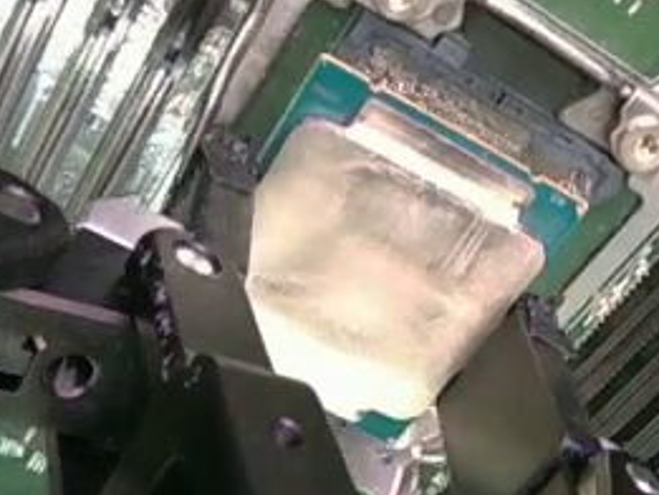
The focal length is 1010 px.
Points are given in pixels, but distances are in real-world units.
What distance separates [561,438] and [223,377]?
0.05 meters

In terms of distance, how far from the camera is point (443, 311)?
149 millimetres

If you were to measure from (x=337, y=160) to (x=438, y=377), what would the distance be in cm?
4.0

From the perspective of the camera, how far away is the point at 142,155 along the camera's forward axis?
6.51 inches

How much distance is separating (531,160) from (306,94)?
3.8cm

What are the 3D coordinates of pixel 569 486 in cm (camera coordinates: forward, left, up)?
(11.9, -2.9, -2.9)

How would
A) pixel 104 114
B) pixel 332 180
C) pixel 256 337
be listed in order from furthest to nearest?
pixel 104 114 > pixel 332 180 > pixel 256 337

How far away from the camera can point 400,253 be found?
144 millimetres

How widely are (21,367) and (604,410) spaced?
0.13m

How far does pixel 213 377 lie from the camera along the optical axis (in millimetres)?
88

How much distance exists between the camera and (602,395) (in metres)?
0.19

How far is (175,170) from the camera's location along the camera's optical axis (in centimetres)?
16.7

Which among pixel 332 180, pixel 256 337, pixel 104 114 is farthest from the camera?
pixel 104 114

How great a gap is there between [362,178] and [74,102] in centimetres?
5.2

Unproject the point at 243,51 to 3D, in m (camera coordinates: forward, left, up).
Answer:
(0.157, 0.013, 0.030)

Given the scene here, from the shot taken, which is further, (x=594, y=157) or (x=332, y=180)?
(x=594, y=157)

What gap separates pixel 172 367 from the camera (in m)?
0.10

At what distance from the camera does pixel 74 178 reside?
16.7cm

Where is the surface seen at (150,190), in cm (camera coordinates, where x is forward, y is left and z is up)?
(16.9, 3.0, 0.9)

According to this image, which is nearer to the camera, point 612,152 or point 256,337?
point 256,337

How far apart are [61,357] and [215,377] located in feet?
0.07

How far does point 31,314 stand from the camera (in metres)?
0.10
